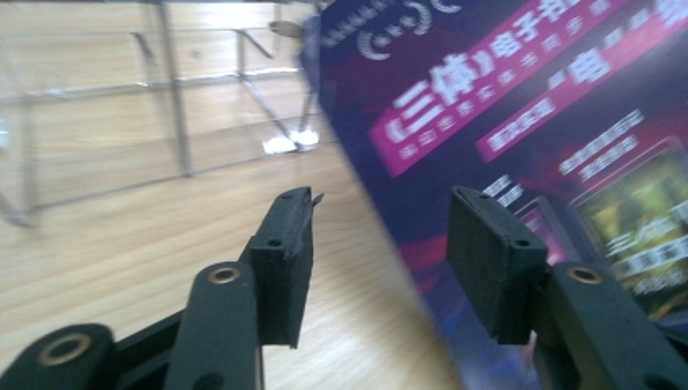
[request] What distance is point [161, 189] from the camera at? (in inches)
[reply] 8.4
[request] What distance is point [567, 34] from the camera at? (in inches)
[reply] 5.7
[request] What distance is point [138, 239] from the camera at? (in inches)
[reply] 7.3
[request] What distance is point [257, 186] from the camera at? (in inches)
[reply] 9.1
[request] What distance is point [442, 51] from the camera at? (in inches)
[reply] 6.4
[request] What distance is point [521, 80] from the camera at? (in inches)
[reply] 5.9
